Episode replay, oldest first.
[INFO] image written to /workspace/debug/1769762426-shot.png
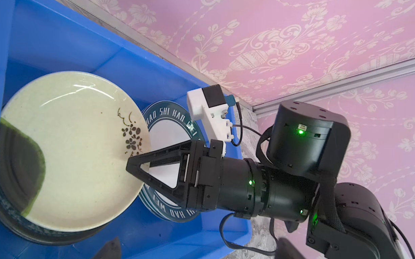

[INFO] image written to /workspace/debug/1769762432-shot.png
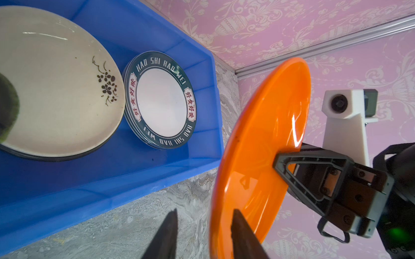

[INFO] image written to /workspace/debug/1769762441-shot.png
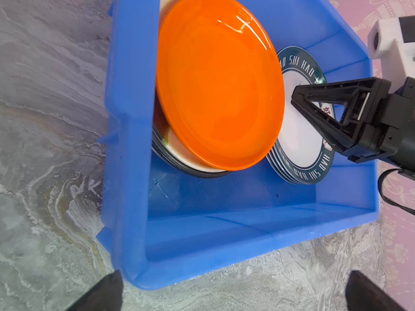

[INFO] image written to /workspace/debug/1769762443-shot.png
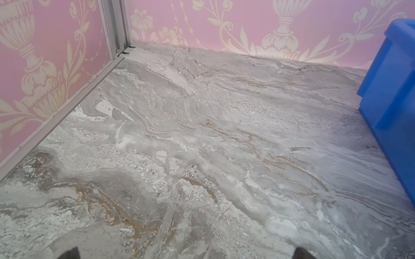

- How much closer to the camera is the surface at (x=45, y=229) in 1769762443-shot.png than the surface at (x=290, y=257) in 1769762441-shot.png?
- 18.4 centimeters
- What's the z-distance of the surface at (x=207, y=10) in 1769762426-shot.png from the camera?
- Approx. 40.6 centimeters
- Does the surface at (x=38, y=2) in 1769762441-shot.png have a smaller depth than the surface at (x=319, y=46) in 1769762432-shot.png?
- Yes
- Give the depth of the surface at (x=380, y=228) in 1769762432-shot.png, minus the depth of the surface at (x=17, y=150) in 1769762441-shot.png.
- 6.0 centimeters
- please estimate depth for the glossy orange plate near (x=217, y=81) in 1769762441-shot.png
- Approx. 21.6 centimeters
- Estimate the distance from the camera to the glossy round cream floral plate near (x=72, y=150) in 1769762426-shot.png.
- Approx. 23.5 centimeters
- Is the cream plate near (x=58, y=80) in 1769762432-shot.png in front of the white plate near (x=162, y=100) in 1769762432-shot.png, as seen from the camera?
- Yes
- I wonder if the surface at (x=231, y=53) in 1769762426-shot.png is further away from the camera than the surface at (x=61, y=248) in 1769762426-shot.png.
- Yes
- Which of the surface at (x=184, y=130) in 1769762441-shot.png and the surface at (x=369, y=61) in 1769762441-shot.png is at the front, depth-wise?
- The surface at (x=184, y=130) in 1769762441-shot.png
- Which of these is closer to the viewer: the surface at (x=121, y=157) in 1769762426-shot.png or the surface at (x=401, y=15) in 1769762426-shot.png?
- The surface at (x=121, y=157) in 1769762426-shot.png
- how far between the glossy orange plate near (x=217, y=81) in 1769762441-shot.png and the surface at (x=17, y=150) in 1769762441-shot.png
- Approx. 15.5 centimeters
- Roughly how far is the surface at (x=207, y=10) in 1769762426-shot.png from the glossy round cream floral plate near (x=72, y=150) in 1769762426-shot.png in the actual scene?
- Approx. 31.6 centimeters
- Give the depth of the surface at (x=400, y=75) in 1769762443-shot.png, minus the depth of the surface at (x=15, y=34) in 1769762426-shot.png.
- 3.4 centimeters
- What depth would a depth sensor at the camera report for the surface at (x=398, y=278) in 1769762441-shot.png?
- Approx. 62.1 centimeters
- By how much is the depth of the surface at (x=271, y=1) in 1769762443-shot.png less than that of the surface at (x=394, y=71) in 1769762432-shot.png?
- 16.7 centimeters
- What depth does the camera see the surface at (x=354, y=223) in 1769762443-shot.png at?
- Approx. 18.6 centimeters
